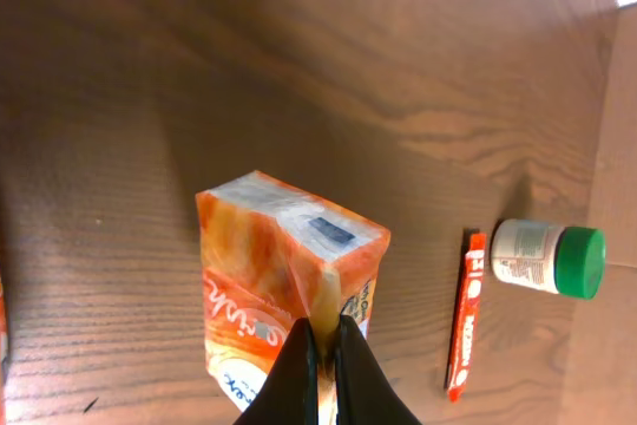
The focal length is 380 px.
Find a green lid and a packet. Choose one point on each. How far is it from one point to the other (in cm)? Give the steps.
Green lid: at (579, 257), depth: about 33.0 cm
Packet: at (291, 248), depth: about 9.4 cm
Gap in the image plane: about 23.6 cm
Depth gap = 33.0 - 9.4 = 23.6 cm
Distance = sqrt(gap in the image plane^2 + depth gap^2) = sqrt(23.6^2 + 23.6^2) = 33.4 cm
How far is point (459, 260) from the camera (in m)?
0.355
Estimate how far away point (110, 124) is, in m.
0.157
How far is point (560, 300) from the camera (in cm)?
55.8
